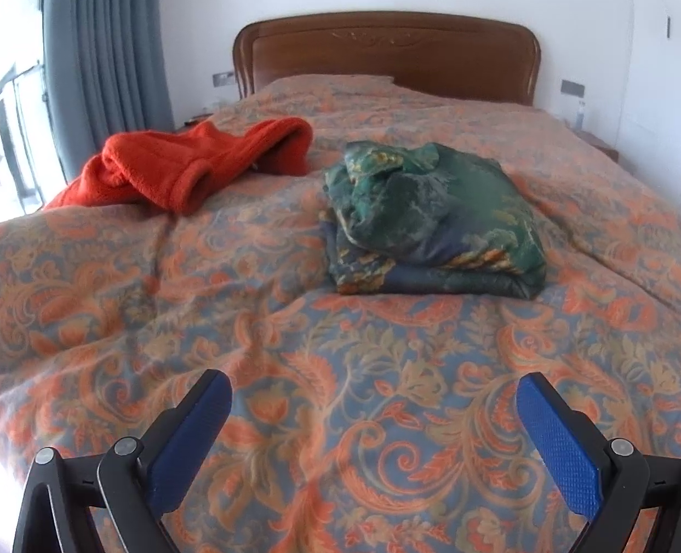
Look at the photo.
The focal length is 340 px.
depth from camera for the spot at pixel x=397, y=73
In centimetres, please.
Approx. 160.8 cm.
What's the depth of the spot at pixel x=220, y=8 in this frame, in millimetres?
Approx. 1526 mm.
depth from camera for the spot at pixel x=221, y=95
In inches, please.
Approx. 75.2 in.
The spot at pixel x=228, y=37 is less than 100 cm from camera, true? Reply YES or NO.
NO.
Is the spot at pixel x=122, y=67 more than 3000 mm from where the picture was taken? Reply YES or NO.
NO.
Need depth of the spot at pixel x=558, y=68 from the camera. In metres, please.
Approx. 1.439 m.
